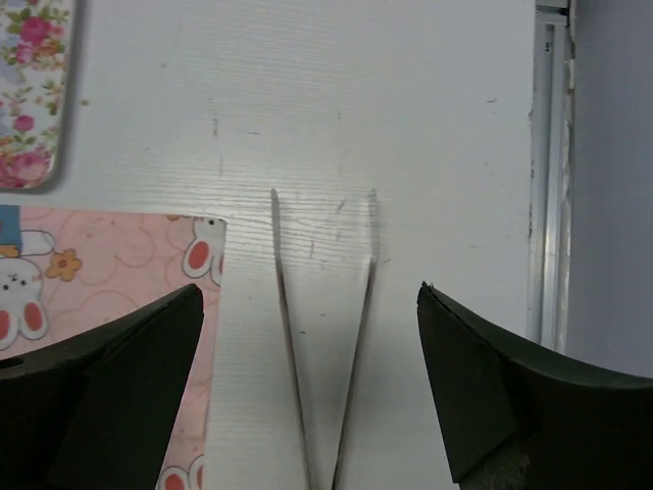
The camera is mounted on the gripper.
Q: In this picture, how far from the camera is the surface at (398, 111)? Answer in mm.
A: Approx. 348 mm
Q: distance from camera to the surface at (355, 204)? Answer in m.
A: Approx. 0.342 m
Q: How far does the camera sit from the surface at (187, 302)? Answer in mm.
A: Approx. 133 mm
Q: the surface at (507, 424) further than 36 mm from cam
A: Yes
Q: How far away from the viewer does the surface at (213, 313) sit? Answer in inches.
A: Approx. 13.0 in
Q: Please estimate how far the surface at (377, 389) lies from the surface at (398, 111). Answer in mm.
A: Approx. 238 mm
